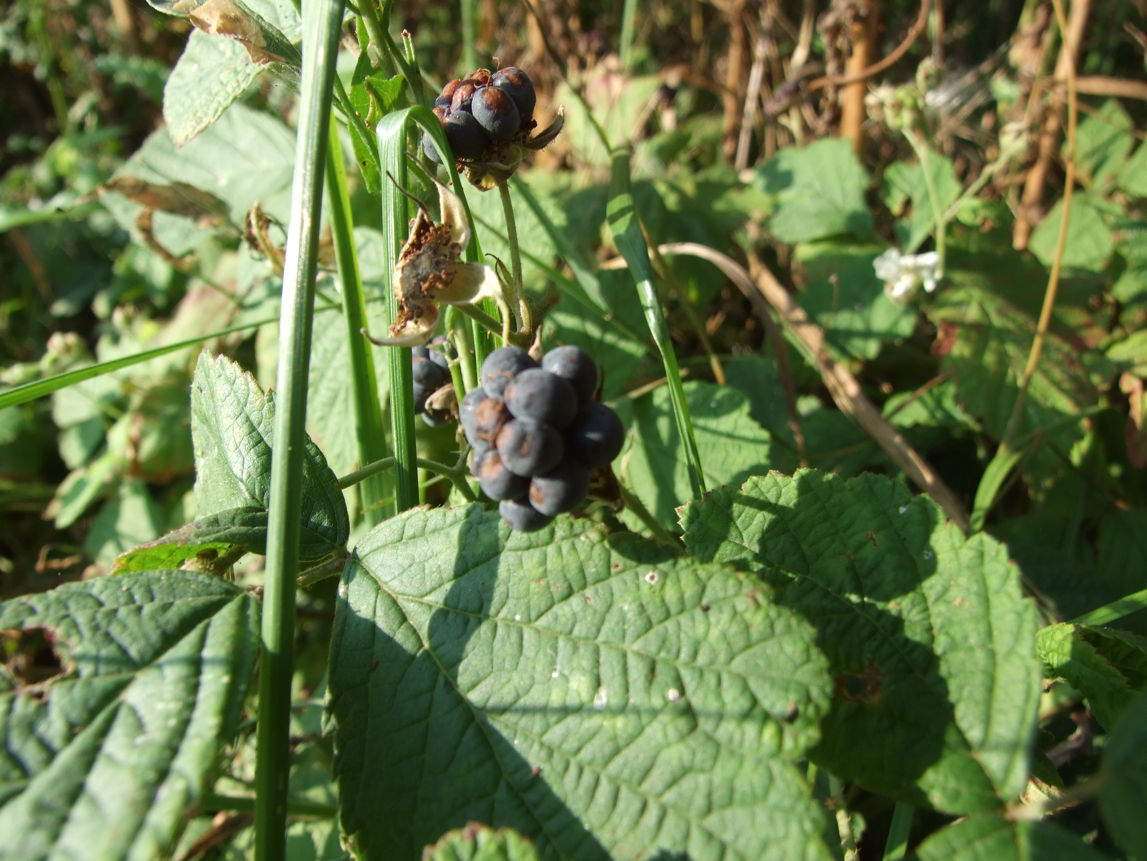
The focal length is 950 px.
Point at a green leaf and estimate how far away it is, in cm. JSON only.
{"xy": [895, 631], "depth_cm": 10.8}
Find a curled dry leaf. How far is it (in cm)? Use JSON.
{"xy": [435, 273], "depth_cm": 10.2}
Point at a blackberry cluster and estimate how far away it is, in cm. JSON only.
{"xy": [537, 432], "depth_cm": 9.3}
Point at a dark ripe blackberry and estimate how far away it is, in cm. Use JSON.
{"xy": [541, 397], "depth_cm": 9.3}
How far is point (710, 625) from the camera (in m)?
0.100
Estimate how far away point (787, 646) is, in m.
0.098
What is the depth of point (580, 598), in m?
0.104
